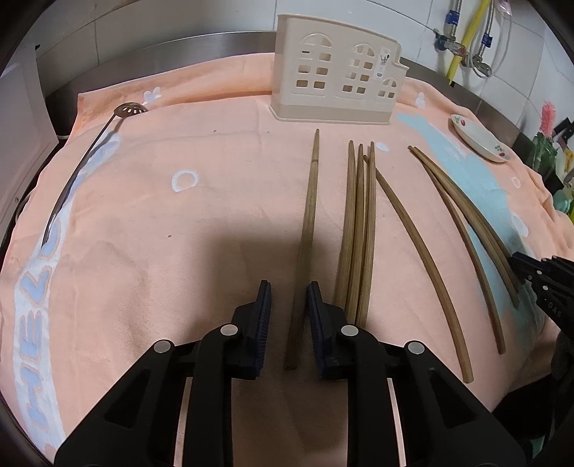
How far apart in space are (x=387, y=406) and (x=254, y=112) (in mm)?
316

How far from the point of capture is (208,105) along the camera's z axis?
10.79 inches

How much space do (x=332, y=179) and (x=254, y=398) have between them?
0.591ft

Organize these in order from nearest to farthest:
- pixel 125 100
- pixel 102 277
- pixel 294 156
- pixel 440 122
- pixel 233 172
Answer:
pixel 102 277 → pixel 233 172 → pixel 294 156 → pixel 125 100 → pixel 440 122

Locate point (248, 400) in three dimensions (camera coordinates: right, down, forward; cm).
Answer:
(-2.1, 8.6, 8.8)

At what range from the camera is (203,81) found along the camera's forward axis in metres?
0.28

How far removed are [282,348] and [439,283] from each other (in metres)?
0.12

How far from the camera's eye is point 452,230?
0.18 m

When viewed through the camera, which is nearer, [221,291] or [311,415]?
[311,415]

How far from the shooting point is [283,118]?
26.0 centimetres

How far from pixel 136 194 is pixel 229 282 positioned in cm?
11.9

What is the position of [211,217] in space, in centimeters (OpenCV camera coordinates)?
(-5.7, -1.1, 15.4)

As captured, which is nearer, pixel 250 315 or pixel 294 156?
pixel 250 315

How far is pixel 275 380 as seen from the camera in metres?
0.10

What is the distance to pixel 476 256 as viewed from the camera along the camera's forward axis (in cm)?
15.7

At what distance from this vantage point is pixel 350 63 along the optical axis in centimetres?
20.5

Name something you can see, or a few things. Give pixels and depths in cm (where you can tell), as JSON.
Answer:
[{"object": "cream holder", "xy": [337, 77], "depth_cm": 22.1}, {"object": "peach towel", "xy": [144, 216], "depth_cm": 14.7}, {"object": "slotted spoon", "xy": [75, 174]}, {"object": "lone chopstick", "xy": [309, 230], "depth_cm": 15.7}]

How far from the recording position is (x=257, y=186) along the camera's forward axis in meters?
0.18
